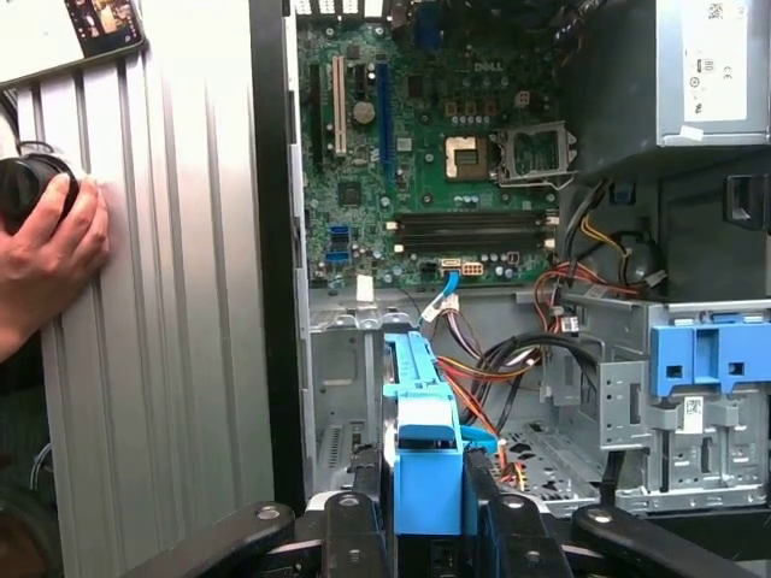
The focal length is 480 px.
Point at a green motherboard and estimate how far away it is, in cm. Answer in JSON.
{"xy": [416, 199], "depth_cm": 45.3}
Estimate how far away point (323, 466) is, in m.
0.369
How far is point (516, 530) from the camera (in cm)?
10.0
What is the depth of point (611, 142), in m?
0.374
